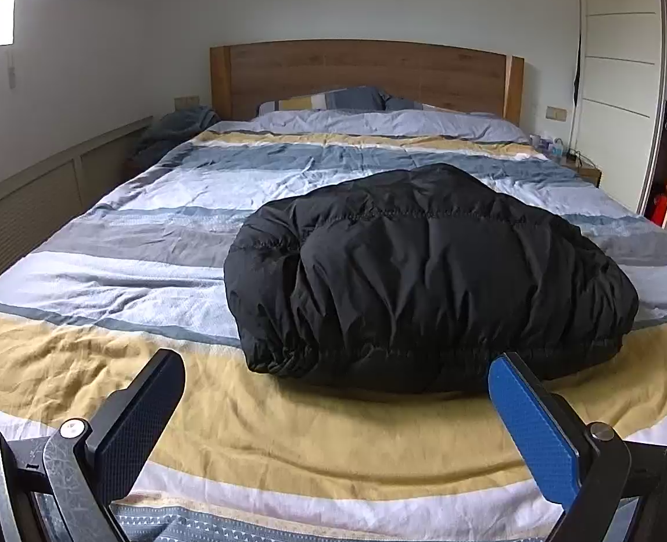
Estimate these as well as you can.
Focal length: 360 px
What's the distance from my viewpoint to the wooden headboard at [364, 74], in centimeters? Estimated at 178.0 centimeters.
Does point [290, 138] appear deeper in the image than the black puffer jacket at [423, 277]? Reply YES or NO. YES
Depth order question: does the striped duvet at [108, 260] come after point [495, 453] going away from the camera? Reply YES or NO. YES
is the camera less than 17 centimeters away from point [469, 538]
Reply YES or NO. NO
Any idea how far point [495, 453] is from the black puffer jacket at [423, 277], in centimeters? Somewhere around 19.8 centimeters.
